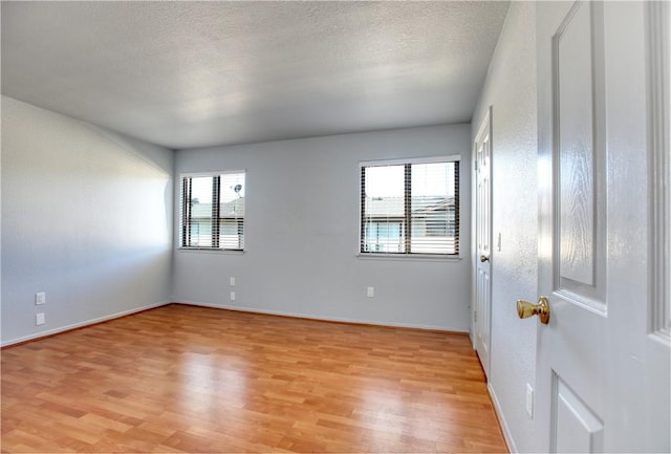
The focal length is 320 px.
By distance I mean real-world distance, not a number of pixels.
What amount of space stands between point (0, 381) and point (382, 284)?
3510 mm

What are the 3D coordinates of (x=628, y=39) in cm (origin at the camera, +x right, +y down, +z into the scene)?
(43, -27, 46)

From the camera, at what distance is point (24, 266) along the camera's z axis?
10.6ft

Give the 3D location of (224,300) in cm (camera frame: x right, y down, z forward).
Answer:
(-165, 109, 470)

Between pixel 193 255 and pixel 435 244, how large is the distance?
11.8ft

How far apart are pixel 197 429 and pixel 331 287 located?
245 cm

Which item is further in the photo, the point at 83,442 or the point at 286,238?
the point at 286,238

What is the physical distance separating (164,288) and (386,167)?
3.83 meters

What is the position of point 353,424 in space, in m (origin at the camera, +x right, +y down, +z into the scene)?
(0.11, 1.18, 1.89)

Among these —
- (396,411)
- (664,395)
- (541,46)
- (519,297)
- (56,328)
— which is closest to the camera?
(664,395)

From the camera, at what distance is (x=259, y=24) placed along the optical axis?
191 cm

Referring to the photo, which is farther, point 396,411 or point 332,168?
point 332,168

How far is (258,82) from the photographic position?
8.75ft

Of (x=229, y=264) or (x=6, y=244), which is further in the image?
(x=229, y=264)

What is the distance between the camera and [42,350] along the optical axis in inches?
119

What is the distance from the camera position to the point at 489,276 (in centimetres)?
239

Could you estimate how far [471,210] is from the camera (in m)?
3.52

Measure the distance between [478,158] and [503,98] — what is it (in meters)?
1.14

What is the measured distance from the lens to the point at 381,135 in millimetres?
3973

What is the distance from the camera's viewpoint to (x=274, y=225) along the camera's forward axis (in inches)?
175

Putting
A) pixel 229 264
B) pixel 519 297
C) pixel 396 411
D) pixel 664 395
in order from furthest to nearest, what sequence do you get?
pixel 229 264 > pixel 396 411 > pixel 519 297 > pixel 664 395

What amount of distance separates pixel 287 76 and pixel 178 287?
389cm

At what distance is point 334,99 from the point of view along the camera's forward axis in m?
3.00
